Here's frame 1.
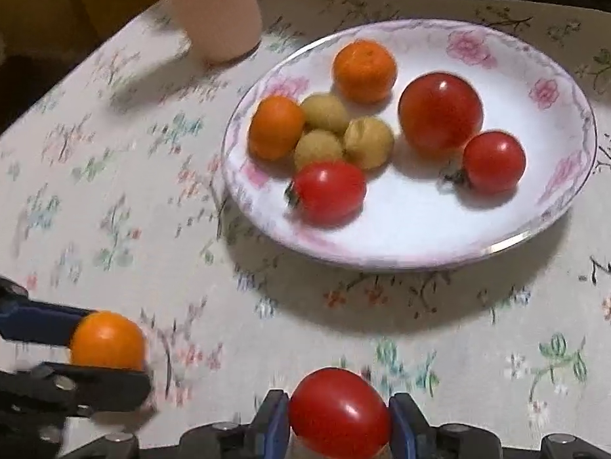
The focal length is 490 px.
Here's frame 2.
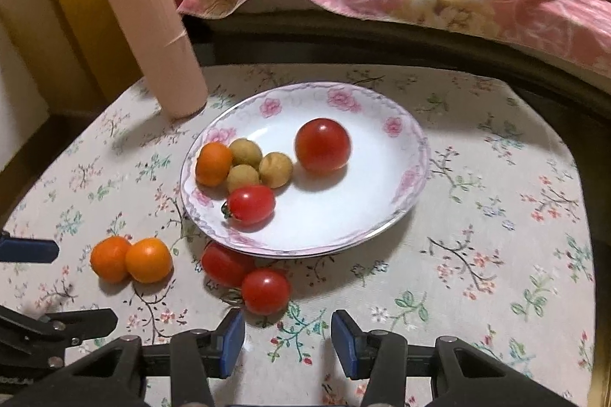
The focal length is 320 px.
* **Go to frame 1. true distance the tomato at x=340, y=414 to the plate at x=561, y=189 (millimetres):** 132
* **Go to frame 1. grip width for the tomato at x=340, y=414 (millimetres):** 30
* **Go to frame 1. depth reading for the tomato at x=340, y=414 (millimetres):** 131
